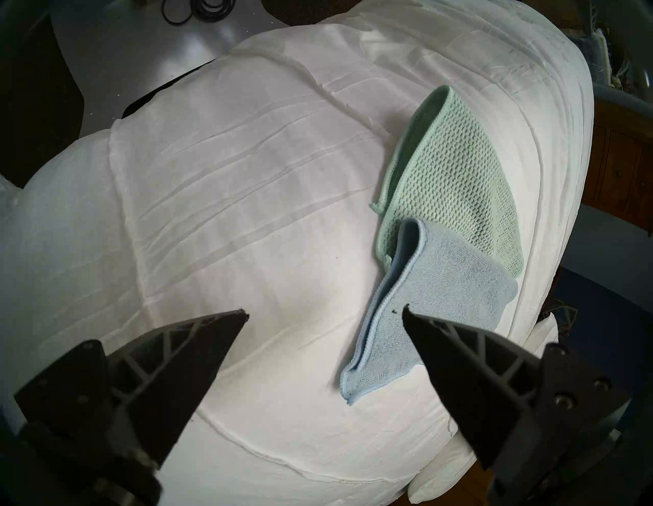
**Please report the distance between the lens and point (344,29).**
31.1 cm.

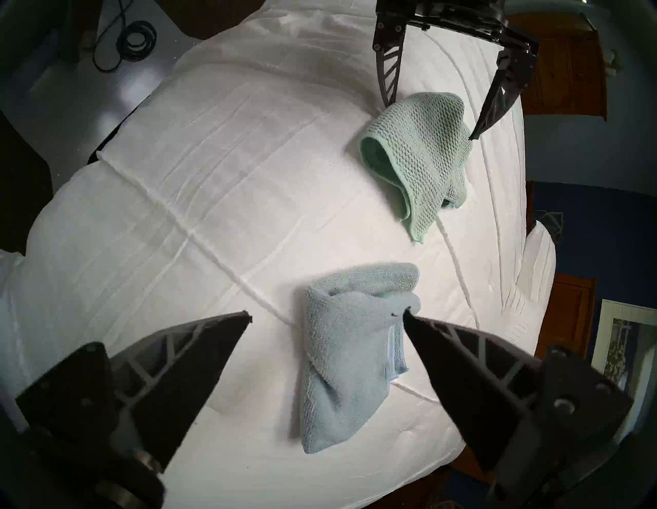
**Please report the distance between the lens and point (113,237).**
19.0 cm.

